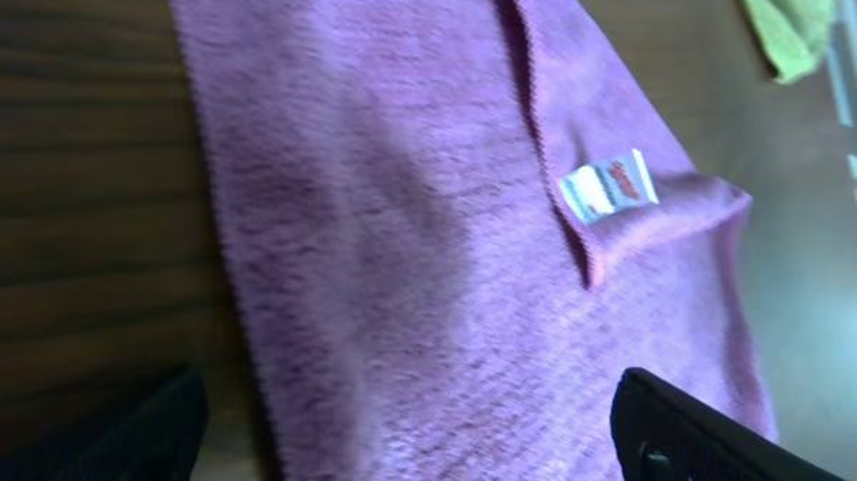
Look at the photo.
In the gripper's forward direction, the gap from the tips to the cloth at pixel 410,89 measures 7.9 cm.
Expressed in the hand's own frame, the displacement to the small white tag at pixel 607,187 is 8.3 cm right, 0.4 cm up and 10.4 cm forward.
The planar move that aligns the end effector with the cloth at pixel 410,89 is 0.3 cm right and 4.6 cm up.
